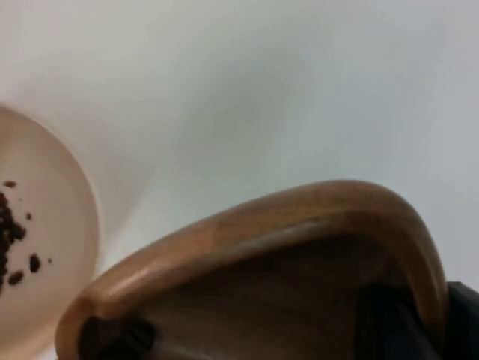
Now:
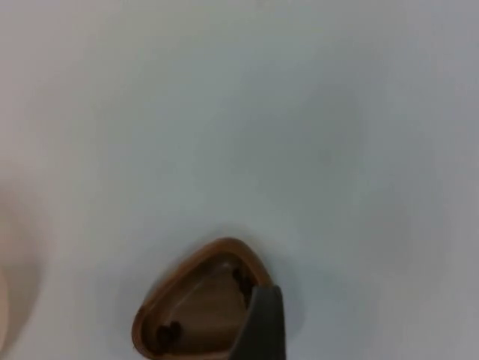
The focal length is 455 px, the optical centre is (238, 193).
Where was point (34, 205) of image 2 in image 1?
[75, 103]
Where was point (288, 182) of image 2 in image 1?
[295, 135]
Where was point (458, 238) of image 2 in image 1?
[415, 209]
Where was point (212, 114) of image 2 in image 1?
[244, 62]
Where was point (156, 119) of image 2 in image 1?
[194, 54]
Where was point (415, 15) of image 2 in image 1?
[425, 22]
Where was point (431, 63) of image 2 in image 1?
[428, 65]
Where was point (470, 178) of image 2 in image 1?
[435, 165]
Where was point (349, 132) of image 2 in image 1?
[352, 106]
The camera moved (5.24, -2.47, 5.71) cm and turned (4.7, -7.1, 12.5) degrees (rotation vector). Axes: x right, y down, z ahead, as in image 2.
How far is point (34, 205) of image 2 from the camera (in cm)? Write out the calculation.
Match in image 1: (75, 103)
Lens distortion: small
Corrected for the turn = (75, 103) rotated by (-4.7, 7.1, -12.5) degrees = (126, 173)
Shift in x = 126 - 34 = 92 px
Pixels from centre = 126 - 238 = -112 px
Depth = (focal length × move right - pixels from centre × move ahead) / shift = (455 × 5.24 - (-112) × 5.71) / 92 = (2384.2 - (-639.52)) / 92 = 3023.72 / 92 = 32.9 cm
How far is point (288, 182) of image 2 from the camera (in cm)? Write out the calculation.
Match in image 1: (295, 135)
Lens distortion: small
Corrected for the turn = (295, 135) rotated by (-4.7, 7.1, -12.5) degrees = (342, 154)
Shift in x = 342 - 288 = 54 px
Pixels from centre = 342 - 238 = 104 px
Depth = (focal length × move right - pixels from centre × move ahead) / shift = (455 × 5.24 - 104 × 5.71) / 54 = (2384.2 - 593.84) / 54 = 1790.36 / 54 = 33.2 cm
